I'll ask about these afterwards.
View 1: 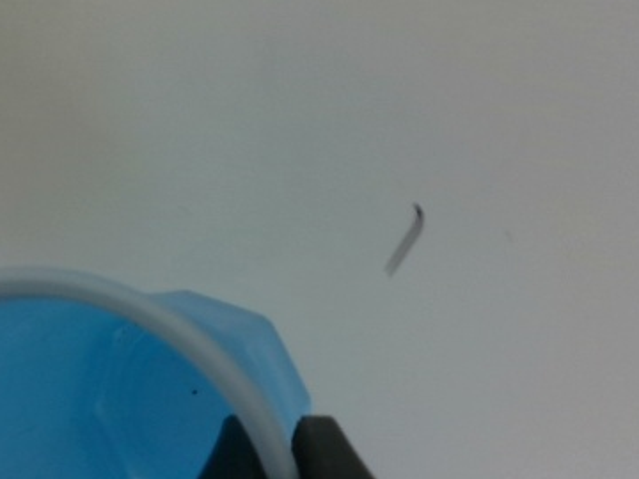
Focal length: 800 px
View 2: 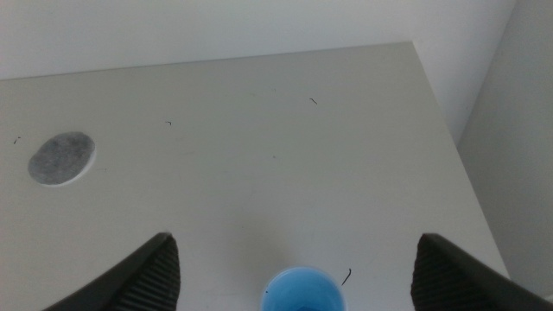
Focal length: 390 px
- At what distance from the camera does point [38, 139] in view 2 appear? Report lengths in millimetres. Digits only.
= 563
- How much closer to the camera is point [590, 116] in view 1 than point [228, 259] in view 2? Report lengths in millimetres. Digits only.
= 186
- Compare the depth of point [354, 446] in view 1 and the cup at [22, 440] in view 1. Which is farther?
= cup at [22, 440] in view 1
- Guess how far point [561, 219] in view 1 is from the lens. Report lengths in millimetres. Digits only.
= 244
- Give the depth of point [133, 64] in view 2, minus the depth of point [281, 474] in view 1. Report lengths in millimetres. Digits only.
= 528
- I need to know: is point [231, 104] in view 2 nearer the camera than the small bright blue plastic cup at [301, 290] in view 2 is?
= No.
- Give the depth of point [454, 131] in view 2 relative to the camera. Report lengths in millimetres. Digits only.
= 798
